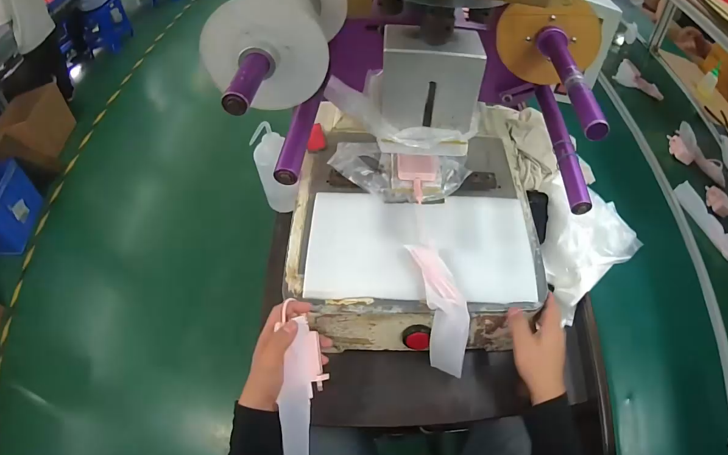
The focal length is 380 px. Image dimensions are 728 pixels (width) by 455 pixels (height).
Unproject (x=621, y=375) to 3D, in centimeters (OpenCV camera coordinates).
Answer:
(38.8, 23.1, 44.1)

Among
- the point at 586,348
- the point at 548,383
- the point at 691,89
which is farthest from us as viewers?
the point at 691,89

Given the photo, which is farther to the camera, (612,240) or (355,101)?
(612,240)

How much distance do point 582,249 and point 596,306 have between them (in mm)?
107

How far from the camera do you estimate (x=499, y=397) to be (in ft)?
1.708

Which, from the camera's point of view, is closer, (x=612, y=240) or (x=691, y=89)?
(x=612, y=240)

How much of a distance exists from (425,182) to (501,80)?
212 mm

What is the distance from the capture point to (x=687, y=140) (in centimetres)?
72.3

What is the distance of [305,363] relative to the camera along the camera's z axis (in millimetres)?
447

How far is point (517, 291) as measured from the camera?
0.510 meters

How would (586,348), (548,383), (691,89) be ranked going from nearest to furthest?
(548,383) < (586,348) < (691,89)

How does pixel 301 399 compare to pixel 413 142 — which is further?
pixel 413 142

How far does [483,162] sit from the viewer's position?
65.0 cm

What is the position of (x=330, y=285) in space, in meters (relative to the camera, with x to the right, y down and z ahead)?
(-0.047, 0.082, 0.529)

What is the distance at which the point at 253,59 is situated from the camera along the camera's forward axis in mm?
345

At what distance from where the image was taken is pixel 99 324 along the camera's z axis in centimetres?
168.4

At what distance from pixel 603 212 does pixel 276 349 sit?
603mm

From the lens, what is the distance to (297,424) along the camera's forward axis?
0.433 m

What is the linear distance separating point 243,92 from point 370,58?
9.87 inches

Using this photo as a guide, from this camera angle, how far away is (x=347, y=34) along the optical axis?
1.661 feet

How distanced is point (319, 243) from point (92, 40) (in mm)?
3659

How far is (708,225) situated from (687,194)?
93 mm

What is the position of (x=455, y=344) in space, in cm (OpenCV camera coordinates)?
(12.2, 15.9, 48.1)
